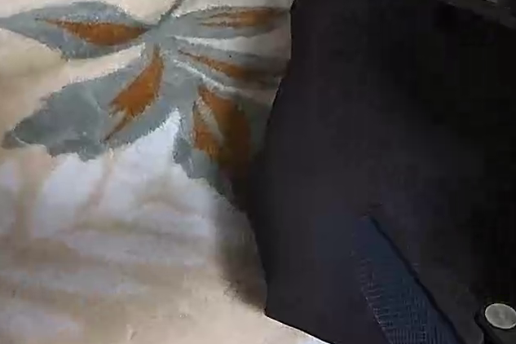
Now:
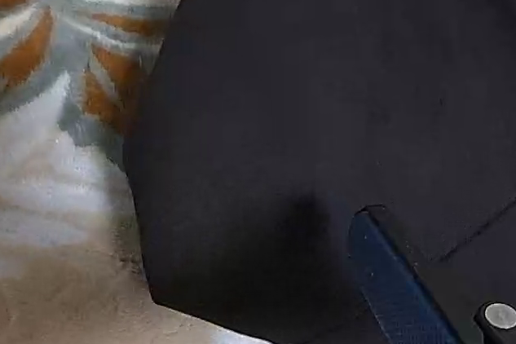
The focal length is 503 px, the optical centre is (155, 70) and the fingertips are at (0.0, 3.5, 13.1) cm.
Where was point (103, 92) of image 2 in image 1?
[209, 130]
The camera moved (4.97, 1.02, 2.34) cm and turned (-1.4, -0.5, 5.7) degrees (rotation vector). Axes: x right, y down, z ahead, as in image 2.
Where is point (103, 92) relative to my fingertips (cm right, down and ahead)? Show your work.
Same point in image 1: (209, 130)
Lens distortion: small
Corrected for the turn = (209, 130) rotated by (1.4, 0.5, -5.7) degrees = (218, 112)
Shift in x = 218 - 103 = 115 px
Pixels from centre = 218 - 155 = 63 px
Depth = (focal length · move right - pixels from centre · move ahead) / shift = (503 · 4.97 - 63 · 2.34) / 115 = (2499.91 - 147.42) / 115 = 2352.49 / 115 = 20.5 cm
Right of the camera = (x - centre x) · depth / focal length = (103 - 155) · 20.5 / 503 = -2.1 cm
Down from the camera = (y - centre y) · depth / focal length = (92 - 70) · 20.5 / 503 = 0.9 cm
Offset = (right, down, depth) - fingertips = (-2.1, 0.9, 20.5) - (0.0, 3.5, 13.1) = (-2.1, -2.6, 7.4) cm
Would the fingertips close on that exact spot? no
